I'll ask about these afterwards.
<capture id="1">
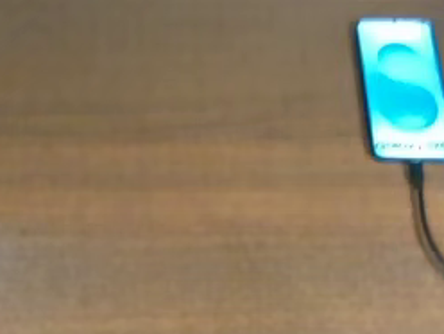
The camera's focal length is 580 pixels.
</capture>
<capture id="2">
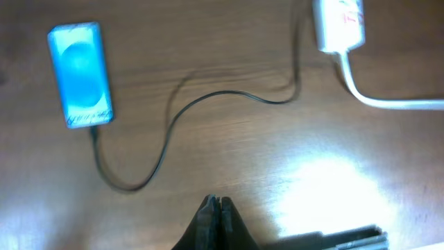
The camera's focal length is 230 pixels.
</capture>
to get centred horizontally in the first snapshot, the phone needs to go left.
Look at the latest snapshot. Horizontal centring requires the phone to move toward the right.
